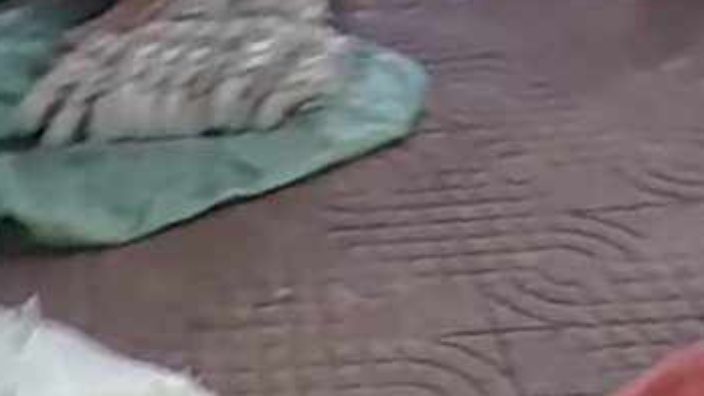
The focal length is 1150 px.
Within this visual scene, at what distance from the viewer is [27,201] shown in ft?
4.99

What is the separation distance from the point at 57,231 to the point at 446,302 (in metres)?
0.53

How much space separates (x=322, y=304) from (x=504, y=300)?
229 millimetres

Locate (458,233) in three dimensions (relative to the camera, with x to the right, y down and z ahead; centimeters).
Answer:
(14.1, 4.8, 158.5)

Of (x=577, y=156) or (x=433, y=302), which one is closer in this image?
(x=433, y=302)

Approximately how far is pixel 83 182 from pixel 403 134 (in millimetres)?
482

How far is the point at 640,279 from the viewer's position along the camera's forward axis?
1.45 meters

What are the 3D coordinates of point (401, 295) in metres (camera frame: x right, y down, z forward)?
(0.061, 0.123, 1.458)

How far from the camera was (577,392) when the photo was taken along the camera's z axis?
4.368 feet

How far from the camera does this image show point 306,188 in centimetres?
165.4

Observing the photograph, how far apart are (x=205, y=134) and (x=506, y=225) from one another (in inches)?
17.97

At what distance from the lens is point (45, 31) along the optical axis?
185.6 cm

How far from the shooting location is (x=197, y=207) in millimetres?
1622

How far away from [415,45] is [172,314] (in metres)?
0.69

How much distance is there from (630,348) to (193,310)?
1.687 ft

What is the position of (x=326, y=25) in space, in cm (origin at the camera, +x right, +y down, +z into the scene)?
(-4.0, -26.0, 175.6)

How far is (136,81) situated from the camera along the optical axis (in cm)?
166.3

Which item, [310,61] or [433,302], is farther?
[310,61]

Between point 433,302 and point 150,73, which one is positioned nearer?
point 433,302

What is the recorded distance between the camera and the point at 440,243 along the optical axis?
156.7 centimetres

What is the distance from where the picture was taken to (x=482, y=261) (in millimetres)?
1527
